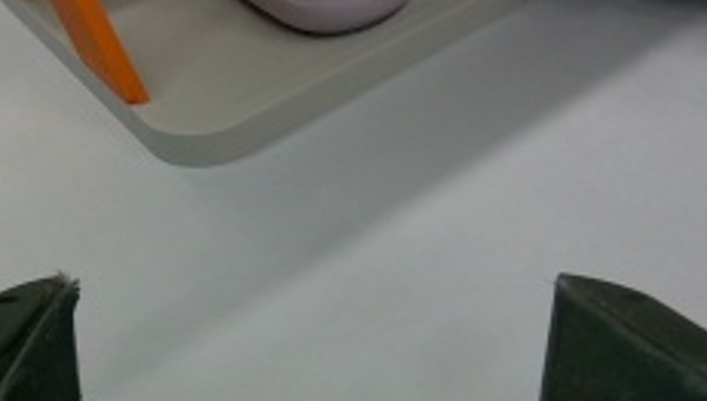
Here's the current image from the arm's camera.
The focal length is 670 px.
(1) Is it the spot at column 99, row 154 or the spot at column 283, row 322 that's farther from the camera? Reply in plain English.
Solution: Seen from the camera, of the spot at column 99, row 154 and the spot at column 283, row 322 the further one is the spot at column 99, row 154.
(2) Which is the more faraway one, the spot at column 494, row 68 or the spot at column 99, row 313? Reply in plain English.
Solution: Ranking the spot at column 494, row 68 and the spot at column 99, row 313 by depth, the farther comes out as the spot at column 494, row 68.
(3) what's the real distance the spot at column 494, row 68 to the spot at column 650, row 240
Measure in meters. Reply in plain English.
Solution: The spot at column 494, row 68 and the spot at column 650, row 240 sit about 0.08 meters from each other.
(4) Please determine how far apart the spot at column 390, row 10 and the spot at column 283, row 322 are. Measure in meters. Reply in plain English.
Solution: The spot at column 390, row 10 and the spot at column 283, row 322 sit about 0.12 meters from each other.
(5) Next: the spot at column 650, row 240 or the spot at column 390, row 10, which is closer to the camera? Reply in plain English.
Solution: Between the spot at column 390, row 10 and the spot at column 650, row 240, the nearer to the camera turns out to be the spot at column 650, row 240.
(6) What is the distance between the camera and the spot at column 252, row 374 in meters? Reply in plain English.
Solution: Relative to the camera, the spot at column 252, row 374 sits at a depth of 0.15 meters.
